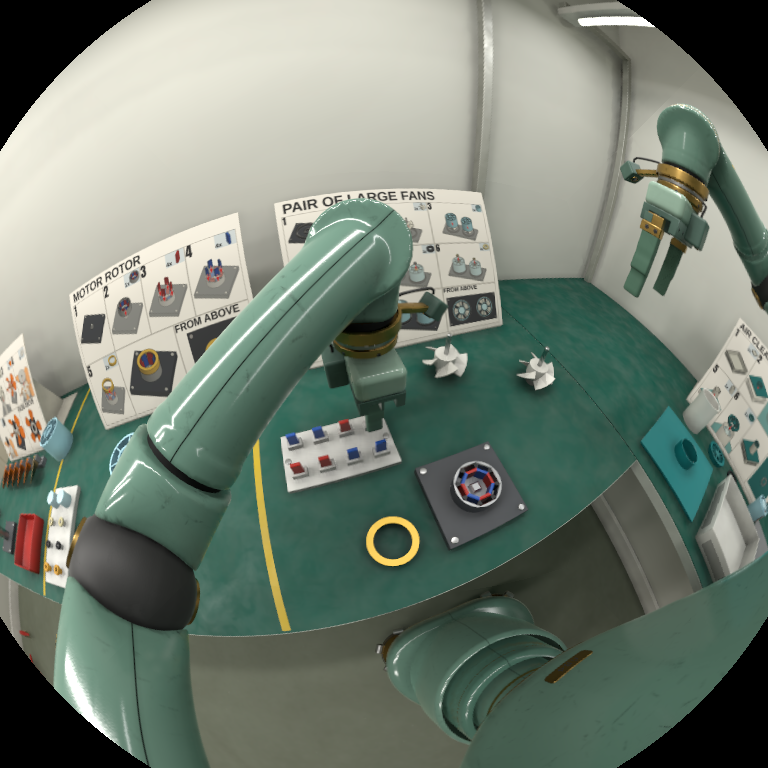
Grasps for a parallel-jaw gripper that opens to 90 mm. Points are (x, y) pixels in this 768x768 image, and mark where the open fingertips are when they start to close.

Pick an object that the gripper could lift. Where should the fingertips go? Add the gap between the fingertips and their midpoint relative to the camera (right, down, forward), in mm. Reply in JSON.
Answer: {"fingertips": [[358, 537], [427, 545]], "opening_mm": 78, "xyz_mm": [10, 178, 268]}

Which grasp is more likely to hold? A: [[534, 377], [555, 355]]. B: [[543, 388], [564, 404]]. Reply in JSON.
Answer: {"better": "A", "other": "finger_hits_object"}

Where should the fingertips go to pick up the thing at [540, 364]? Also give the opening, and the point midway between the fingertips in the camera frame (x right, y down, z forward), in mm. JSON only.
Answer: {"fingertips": [[521, 396], [555, 385]], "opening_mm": 87, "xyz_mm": [265, 12, 410]}

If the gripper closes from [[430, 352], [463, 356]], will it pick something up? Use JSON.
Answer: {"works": true}

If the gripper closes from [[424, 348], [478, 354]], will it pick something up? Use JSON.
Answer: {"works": true}

